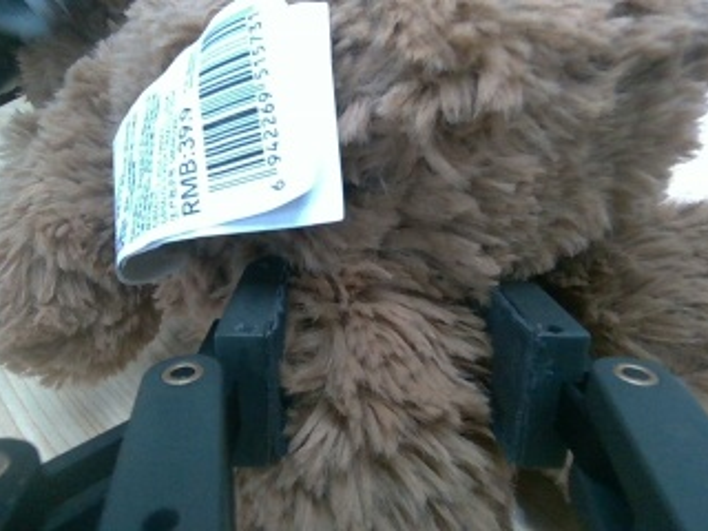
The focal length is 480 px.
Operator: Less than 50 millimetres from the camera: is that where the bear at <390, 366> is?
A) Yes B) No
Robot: B
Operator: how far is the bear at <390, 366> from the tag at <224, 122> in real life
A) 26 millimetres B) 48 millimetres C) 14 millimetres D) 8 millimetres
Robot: B
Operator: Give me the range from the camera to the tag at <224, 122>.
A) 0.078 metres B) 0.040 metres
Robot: A
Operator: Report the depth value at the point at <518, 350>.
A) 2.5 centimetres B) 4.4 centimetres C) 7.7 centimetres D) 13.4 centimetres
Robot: C
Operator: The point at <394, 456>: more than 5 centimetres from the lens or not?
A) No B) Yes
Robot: B
